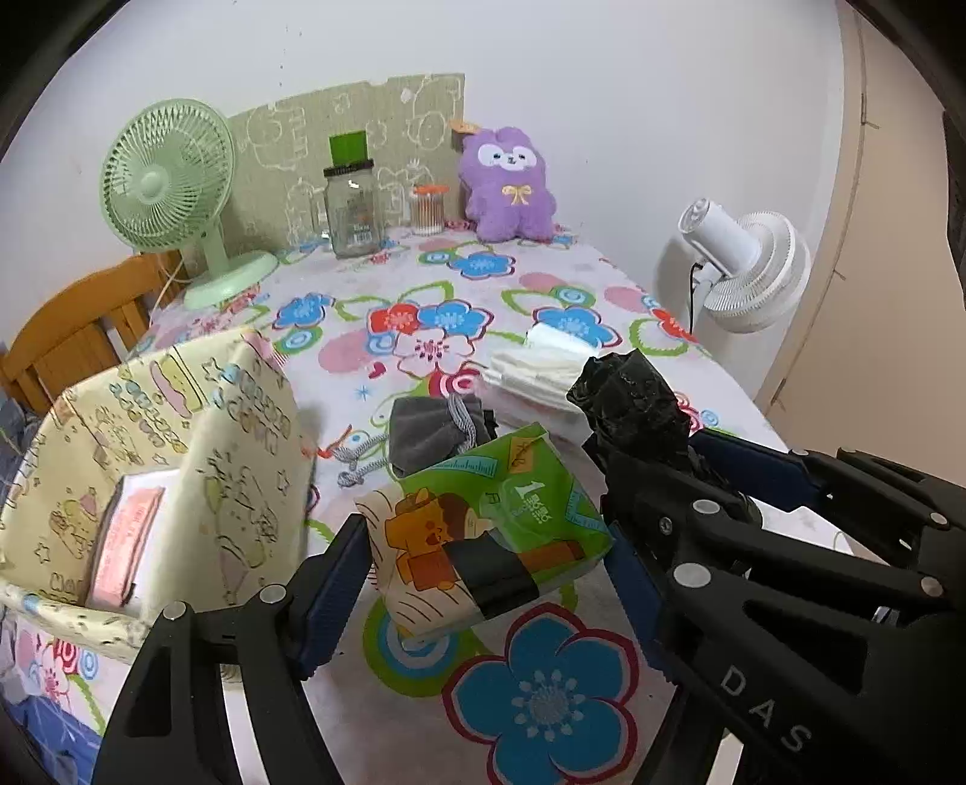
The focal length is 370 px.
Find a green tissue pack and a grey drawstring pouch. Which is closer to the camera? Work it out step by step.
Green tissue pack: pixel (489, 532), depth ≈ 11.0 cm
Grey drawstring pouch: pixel (435, 435), depth ≈ 18.9 cm
Comparison: 11.0 < 18.9
Answer: green tissue pack
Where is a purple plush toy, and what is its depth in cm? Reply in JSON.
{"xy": [511, 180], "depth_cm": 45.7}
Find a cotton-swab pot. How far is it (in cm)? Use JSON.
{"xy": [430, 208], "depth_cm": 50.1}
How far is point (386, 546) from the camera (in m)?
0.103
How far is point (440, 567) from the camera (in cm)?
10.2
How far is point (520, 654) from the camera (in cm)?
14.2
